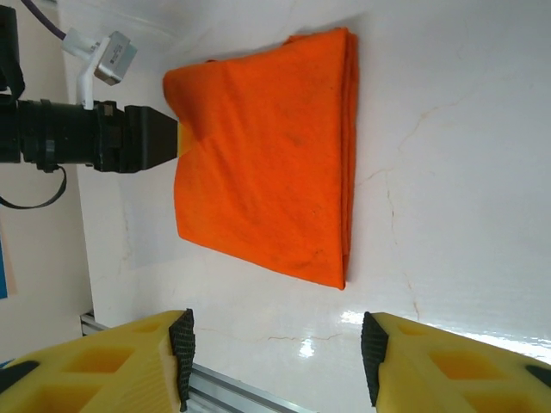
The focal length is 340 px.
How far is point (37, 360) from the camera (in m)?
0.063
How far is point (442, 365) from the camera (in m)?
0.071
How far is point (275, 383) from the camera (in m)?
0.368
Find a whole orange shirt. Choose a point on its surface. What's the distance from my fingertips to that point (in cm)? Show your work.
Where the fingertips would meet: at (278, 327), depth: about 9.4 cm
Whole orange shirt: at (268, 155), depth: about 33.1 cm
Ahead = object depth - fingertip depth = 33.1 - 9.4 = 23.7 cm
Right of the fingertips: about -0.7 cm
Down from the fingertips: about -8.4 cm
Total distance = sqrt(ahead^2 + right^2 + down^2) = sqrt(23.7^2 + (-0.7)^2 + (-8.4)^2) = 25.2 cm
